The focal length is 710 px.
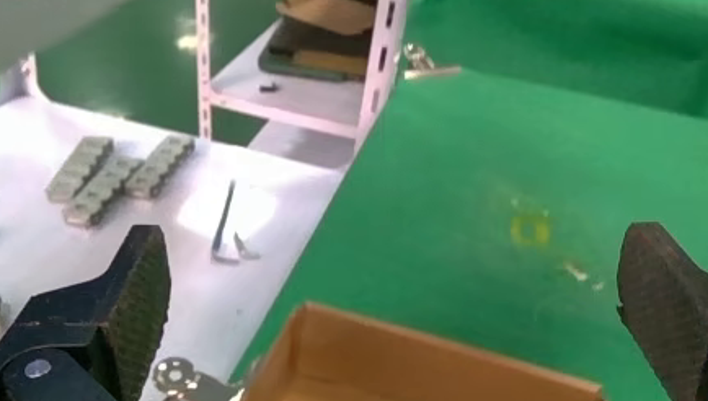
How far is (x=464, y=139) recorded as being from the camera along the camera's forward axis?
27.94 inches

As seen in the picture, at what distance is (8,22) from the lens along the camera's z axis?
0.580 feet

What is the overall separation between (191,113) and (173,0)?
813mm

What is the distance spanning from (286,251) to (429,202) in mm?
174

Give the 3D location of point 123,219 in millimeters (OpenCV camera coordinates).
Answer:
(-238, 19, 729)

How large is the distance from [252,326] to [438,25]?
2.802 ft

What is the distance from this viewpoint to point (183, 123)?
206.9 centimetres

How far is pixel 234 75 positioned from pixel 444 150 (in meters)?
1.22

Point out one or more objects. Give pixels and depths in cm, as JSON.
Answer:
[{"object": "box", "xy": [464, 380], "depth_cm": 42.0}]

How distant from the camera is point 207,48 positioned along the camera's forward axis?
5.383 ft

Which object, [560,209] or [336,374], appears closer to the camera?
[336,374]

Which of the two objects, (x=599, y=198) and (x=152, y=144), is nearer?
(x=599, y=198)

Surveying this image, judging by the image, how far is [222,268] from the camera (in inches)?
26.91

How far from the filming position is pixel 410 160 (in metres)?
0.67

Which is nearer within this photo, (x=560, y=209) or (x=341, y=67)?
(x=560, y=209)

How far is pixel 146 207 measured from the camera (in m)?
0.75

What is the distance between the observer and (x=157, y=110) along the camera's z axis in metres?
2.10

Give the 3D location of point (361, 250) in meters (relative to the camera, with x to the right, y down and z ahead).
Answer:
(0.005, 0.039, 0.553)
